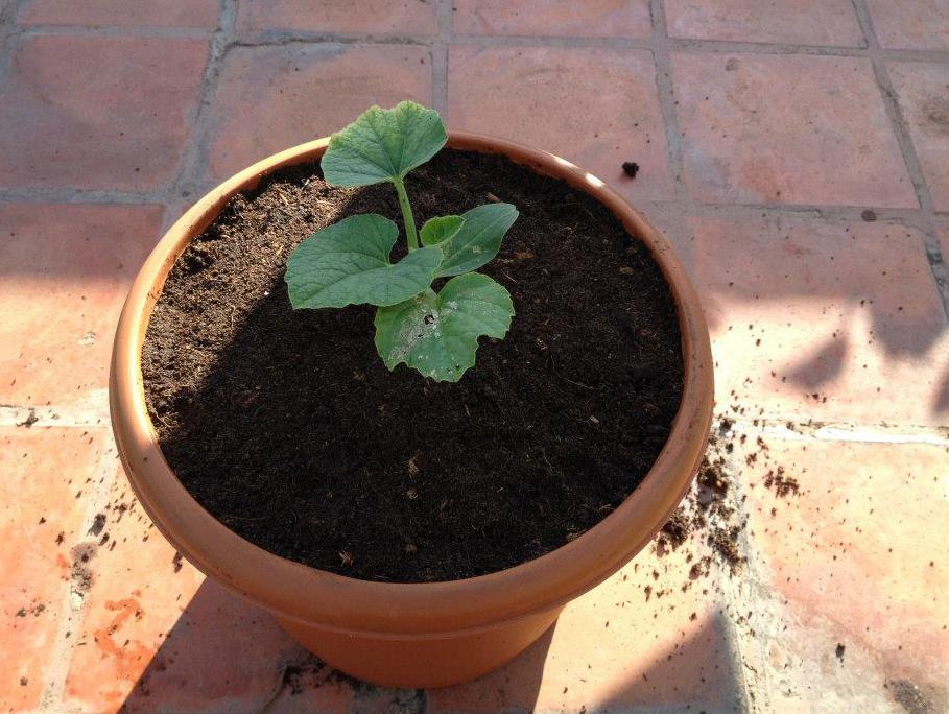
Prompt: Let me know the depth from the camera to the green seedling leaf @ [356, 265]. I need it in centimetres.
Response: around 78.7 centimetres

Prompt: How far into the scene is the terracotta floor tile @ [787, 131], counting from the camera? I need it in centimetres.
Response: around 135.0 centimetres

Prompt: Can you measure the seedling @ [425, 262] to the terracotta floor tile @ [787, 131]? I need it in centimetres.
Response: around 71.4 centimetres

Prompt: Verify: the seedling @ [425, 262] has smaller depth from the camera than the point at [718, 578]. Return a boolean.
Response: true

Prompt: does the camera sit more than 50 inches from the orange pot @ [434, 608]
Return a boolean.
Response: false

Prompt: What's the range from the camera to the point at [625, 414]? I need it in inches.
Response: around 33.2 inches

